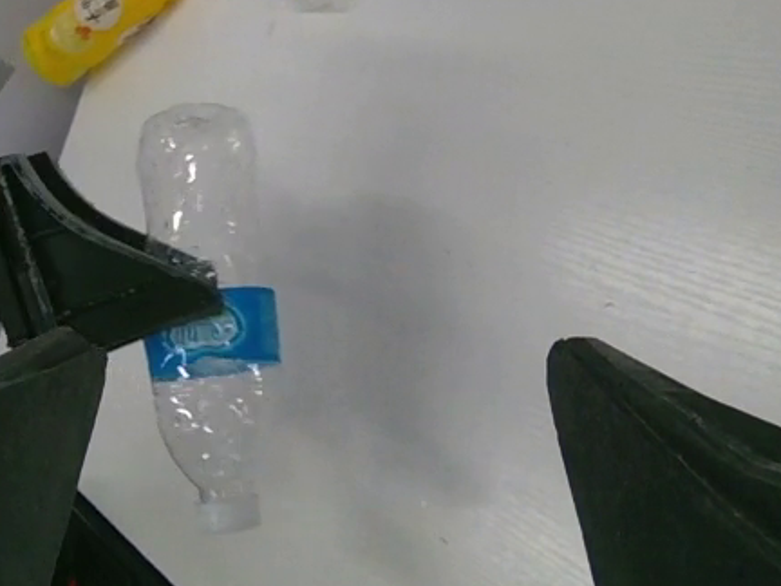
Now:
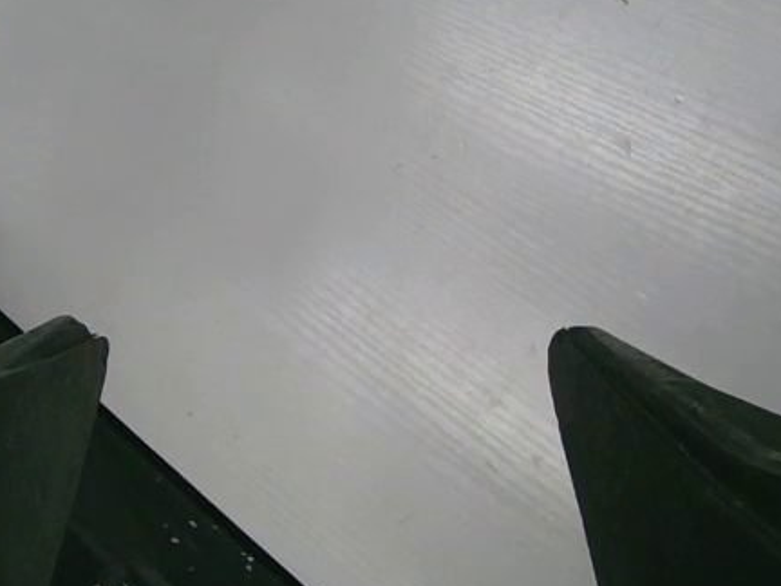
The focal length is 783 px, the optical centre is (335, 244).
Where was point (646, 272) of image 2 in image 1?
[484, 438]
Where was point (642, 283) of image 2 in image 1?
[483, 446]
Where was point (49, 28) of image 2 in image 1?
hidden
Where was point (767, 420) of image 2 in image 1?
on the gripper
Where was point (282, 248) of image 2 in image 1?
[272, 451]
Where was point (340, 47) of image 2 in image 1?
[295, 307]
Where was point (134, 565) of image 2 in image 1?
out of view
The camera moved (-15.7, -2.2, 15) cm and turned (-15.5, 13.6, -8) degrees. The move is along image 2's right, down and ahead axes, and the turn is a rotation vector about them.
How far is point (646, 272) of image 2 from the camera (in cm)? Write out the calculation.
Same point in image 1: (484, 438)
Lens distortion: small
Corrected for the turn = (484, 438) rotated by (15.5, -13.6, 8) degrees = (282, 226)
Disparity in x = 282 - 646 = -364 px
Pixels from centre = 282 - 335 = -53 px
Depth = (focal length * move right - pixels from centre * move ahead) / disparity = (783 * (-15.7) - (-53) * 15) / (-364) = (-12293.1 - (-795)) / (-364) = -11498.1 / (-364) = 31.6 cm
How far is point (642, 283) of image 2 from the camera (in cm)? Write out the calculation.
Same point in image 1: (483, 446)
Lens distortion: small
Corrected for the turn = (483, 446) rotated by (15.5, -13.6, 8) degrees = (279, 233)
Disparity in x = 279 - 642 = -363 px
Pixels from centre = 279 - 335 = -56 px
Depth = (focal length * move right - pixels from centre * move ahead) / disparity = (783 * (-15.7) - (-56) * 15) / (-363) = (-12293.1 - (-840)) / (-363) = -11453.1 / (-363) = 31.6 cm
